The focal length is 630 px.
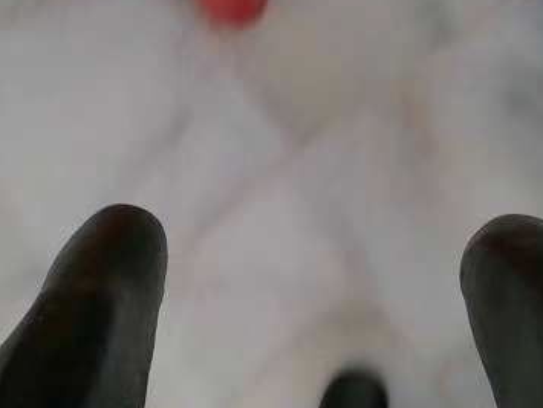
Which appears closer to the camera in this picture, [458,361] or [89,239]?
[89,239]

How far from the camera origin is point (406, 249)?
645 mm

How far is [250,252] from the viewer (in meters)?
0.650

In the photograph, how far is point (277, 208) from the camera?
65.4cm

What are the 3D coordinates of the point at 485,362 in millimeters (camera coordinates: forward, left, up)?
(98, -34, -26)

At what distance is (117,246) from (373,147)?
0.589 m

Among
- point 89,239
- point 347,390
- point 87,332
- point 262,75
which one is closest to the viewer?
point 87,332

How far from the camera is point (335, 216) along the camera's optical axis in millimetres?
652

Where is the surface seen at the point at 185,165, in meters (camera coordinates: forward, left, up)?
(0.664, 0.092, 0.041)

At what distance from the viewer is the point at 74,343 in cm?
6.5

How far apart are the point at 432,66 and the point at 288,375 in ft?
1.195

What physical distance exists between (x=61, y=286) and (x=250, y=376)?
0.582 m

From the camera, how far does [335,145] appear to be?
0.661 m

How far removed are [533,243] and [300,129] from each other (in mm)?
583

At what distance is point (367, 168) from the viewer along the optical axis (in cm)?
65.6

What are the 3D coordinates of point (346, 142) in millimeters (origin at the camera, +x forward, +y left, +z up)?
(661, -80, 65)

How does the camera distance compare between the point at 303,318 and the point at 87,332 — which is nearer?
the point at 87,332

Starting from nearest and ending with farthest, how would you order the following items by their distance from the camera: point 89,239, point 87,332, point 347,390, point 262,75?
point 87,332 → point 89,239 → point 347,390 → point 262,75

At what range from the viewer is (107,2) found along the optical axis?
699 millimetres

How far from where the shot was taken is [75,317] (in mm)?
69

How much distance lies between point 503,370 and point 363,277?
558 millimetres

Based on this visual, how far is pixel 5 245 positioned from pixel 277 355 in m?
0.316

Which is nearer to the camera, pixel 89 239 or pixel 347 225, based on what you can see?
pixel 89 239
